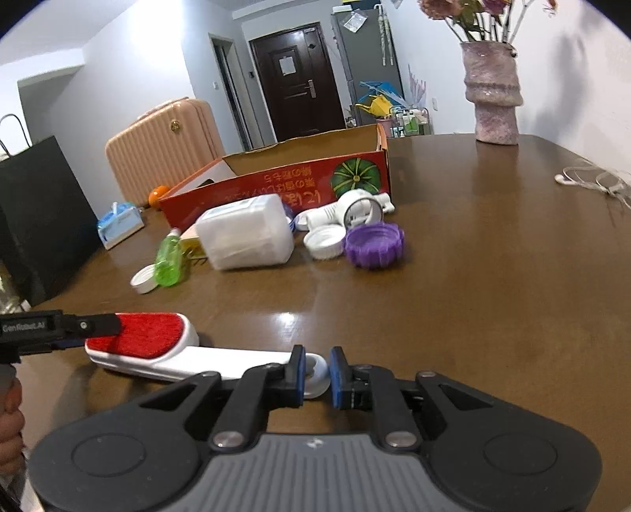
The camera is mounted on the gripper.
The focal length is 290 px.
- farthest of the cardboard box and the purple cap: cardboard box
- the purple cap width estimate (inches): 2
